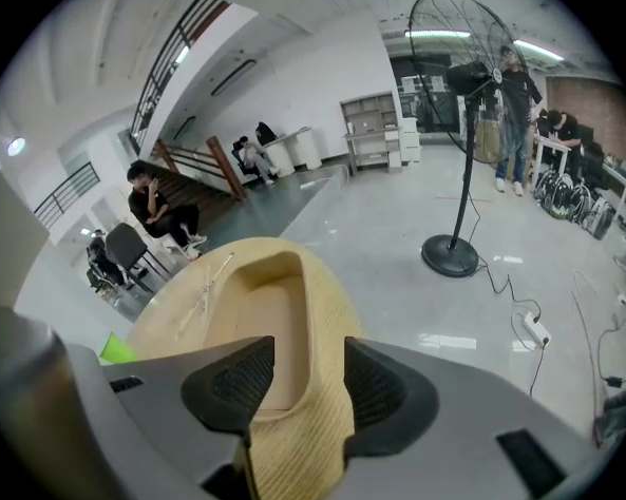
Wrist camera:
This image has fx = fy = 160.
- Depth difference? the spot at pixel <397, 199> vs. the spot at pixel <402, 266>.
- approx. 73 centimeters
- How far away does the spot at pixel <295, 233> sit from the point where this was shot?
- approx. 151 centimeters
- I'm trying to figure out how much farther back the spot at pixel <281, 155> is than the spot at pixel <400, 136>. Any idea?
- approx. 98 centimeters
- which of the spot at pixel <402, 237> and the spot at pixel <292, 214> does the camera see from farther away
- the spot at pixel <292, 214>
